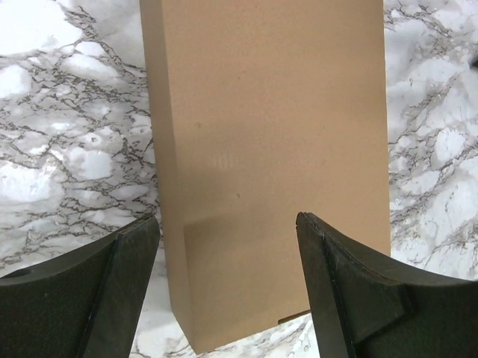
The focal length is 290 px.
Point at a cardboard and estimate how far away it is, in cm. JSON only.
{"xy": [267, 87], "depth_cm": 19.4}
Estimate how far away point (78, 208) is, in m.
0.206
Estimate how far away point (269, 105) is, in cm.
19.6
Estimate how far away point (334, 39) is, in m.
0.217
